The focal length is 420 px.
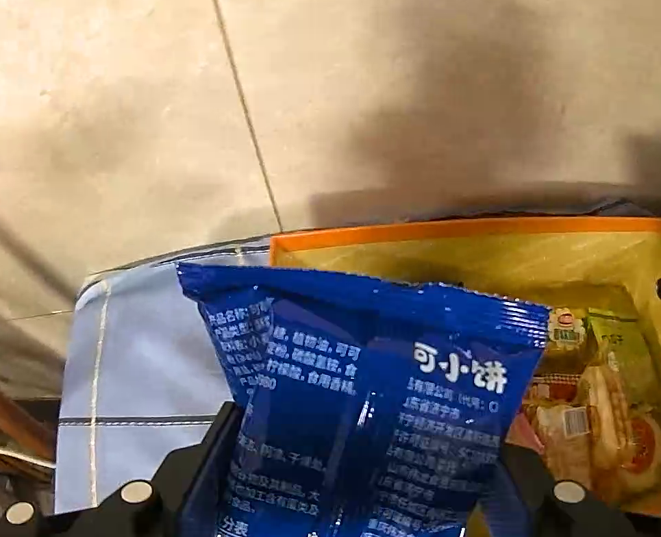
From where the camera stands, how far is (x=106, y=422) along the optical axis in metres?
0.332

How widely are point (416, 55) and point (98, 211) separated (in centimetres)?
28.8

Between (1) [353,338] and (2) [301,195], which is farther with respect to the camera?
(2) [301,195]

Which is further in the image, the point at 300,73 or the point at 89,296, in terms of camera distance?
the point at 89,296

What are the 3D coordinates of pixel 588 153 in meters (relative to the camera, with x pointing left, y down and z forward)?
(-0.215, -0.103, 0.298)

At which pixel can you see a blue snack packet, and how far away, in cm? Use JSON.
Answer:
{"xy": [365, 444], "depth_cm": 8.4}

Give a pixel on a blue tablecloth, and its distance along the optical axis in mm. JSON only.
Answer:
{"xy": [132, 375], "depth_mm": 354}

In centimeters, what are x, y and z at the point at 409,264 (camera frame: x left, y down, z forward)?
(-5.9, -0.3, 30.8)

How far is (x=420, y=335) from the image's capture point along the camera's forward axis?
0.276 ft

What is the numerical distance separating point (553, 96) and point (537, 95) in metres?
0.014

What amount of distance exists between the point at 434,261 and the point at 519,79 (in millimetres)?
147

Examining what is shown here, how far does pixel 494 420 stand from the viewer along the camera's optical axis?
0.267 feet

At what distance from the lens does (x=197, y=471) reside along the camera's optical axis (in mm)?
77

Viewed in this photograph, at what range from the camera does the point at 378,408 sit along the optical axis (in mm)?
84

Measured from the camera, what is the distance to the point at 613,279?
32.0cm

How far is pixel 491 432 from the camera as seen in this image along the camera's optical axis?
81 mm

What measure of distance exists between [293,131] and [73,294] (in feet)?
1.178

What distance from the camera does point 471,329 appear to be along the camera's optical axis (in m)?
0.083
